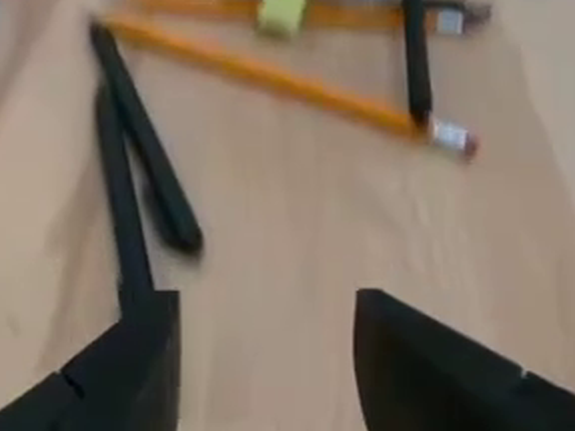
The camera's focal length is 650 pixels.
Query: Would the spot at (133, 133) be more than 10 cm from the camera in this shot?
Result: Yes.
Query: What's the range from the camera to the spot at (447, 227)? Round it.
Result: 26 cm or so.
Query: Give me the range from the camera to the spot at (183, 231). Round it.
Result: 22 cm.
